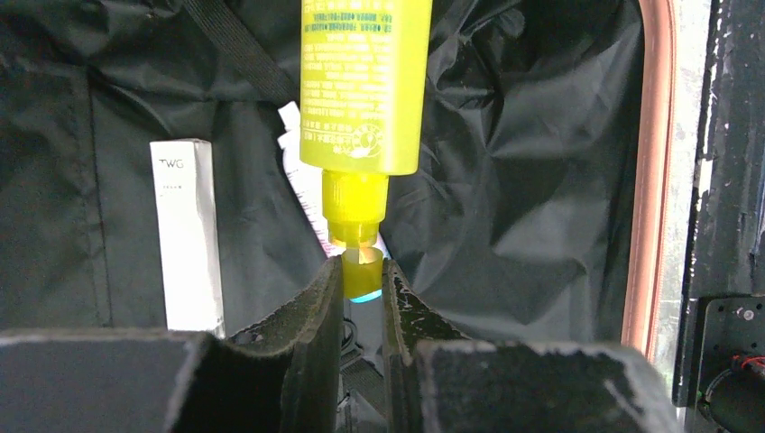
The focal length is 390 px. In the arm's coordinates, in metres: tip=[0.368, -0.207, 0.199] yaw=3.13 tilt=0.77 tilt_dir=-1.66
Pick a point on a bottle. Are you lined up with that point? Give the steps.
Bottle: pixel (364, 35)
Spot straight below the gripper: (365, 264)
Gap right in the image ≈ -0.002 m
Gap up in the image ≈ 0.075 m
Image right, in the arm's axes = (cos(yaw), sin(yaw)) = (cos(3.13), sin(3.13)) = (-1.000, 0.012)
Image up, in the arm's axes = (-sin(yaw), cos(yaw)) = (-0.012, -1.000)
Move = gap right × image right + gap up × image up = -0.002 × (-1.000, 0.012) + 0.075 × (-0.012, -1.000) = (0.001, -0.075) m
New position = tip + move = (0.368, -0.207) + (0.001, -0.075) = (0.369, -0.282) m
Length of the move = √(0.001² + (-0.075)²) = 0.075 m
Lined up (within 0.02 m)? 0.075 ≥ 0.02, so no
